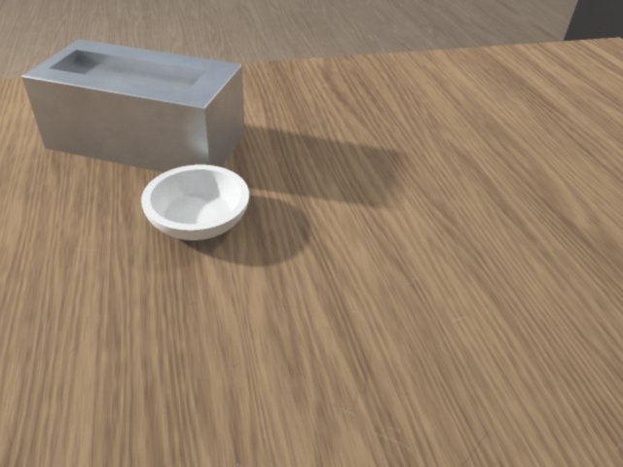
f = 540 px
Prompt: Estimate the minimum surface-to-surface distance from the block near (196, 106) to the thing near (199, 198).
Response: Approx. 5 mm

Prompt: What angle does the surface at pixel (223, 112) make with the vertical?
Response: Approx. 0 deg

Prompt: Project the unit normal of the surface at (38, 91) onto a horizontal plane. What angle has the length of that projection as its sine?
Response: Approx. 90 deg

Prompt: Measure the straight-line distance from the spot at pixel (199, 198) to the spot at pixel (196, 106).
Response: Approx. 46 mm

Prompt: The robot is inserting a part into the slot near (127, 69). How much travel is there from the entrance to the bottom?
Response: Approx. 7 mm

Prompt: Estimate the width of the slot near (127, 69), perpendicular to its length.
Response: Approx. 26 mm

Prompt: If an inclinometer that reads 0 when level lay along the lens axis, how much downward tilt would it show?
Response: Approx. 41 deg

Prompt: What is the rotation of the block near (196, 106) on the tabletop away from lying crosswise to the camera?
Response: Approx. 15 deg

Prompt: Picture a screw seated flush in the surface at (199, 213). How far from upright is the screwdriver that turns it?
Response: Approx. 0 deg

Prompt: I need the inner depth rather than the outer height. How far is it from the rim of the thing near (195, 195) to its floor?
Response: Approx. 11 mm

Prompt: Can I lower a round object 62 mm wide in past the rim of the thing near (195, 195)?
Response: No

